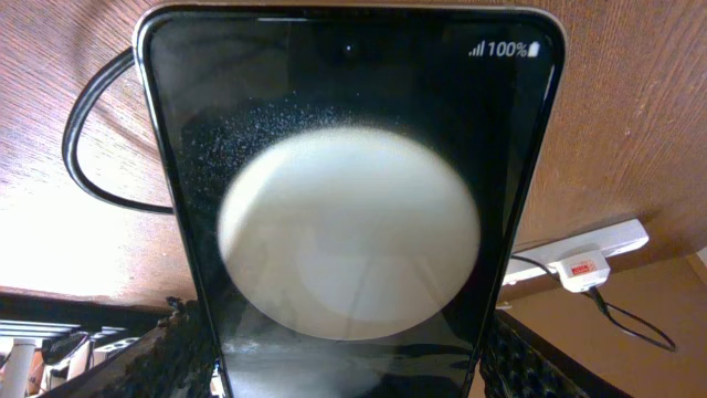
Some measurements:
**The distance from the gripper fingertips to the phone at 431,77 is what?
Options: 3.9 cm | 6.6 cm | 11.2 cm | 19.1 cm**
6.6 cm

